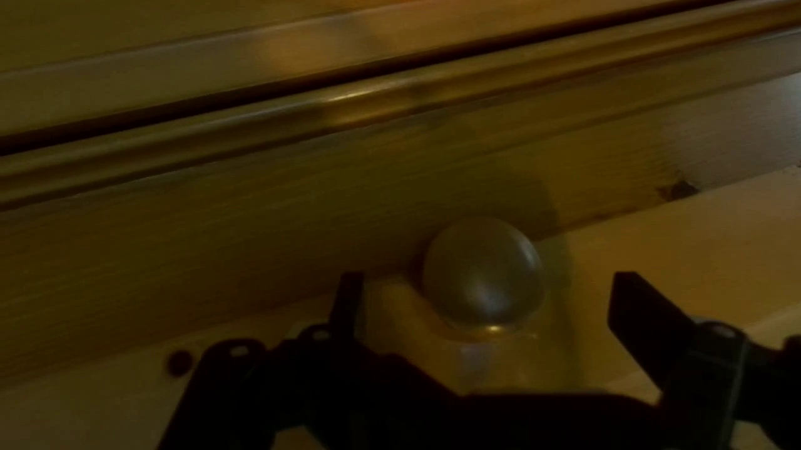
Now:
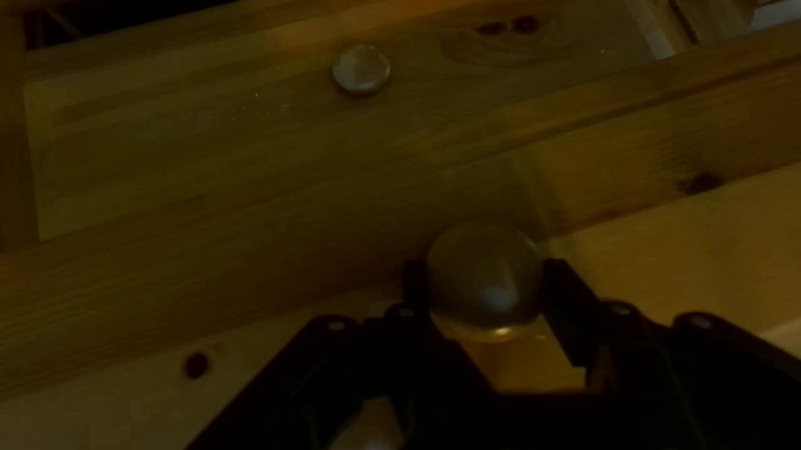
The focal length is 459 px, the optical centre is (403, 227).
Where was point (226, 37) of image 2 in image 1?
out of view
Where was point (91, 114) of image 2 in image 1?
out of view
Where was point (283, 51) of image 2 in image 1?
out of view
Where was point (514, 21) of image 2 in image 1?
out of view
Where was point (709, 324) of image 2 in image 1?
on the gripper
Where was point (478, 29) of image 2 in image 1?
out of view
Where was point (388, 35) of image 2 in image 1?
out of view
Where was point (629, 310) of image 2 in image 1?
on the gripper
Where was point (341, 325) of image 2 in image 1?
on the gripper
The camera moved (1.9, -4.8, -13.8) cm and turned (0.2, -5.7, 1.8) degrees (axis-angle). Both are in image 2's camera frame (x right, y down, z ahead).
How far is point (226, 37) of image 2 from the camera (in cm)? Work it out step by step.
Same point in image 1: out of view, so can't triangulate
Depth ≈ 38.0 cm
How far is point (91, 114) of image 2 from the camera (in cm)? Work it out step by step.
Same point in image 1: out of view, so can't triangulate
Depth ≈ 35.5 cm
